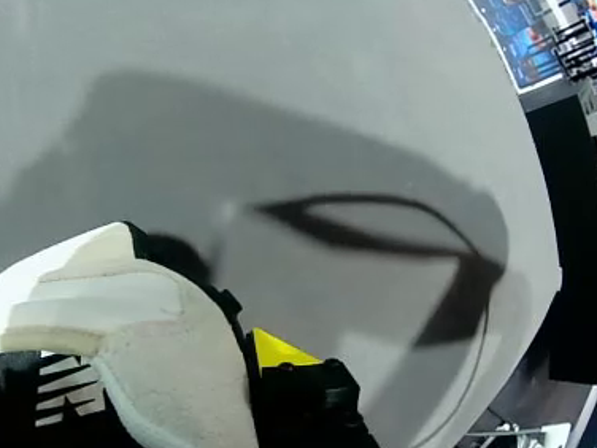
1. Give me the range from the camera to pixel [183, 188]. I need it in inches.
8.4 in from the camera.
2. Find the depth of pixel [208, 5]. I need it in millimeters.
235 mm, roughly.
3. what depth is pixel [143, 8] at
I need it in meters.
0.208 m, roughly.
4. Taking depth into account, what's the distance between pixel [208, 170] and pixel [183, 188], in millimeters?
I get 22 mm.
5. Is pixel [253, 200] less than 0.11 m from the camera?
No.
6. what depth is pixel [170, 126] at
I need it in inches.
Roughly 8.4 in from the viewpoint.
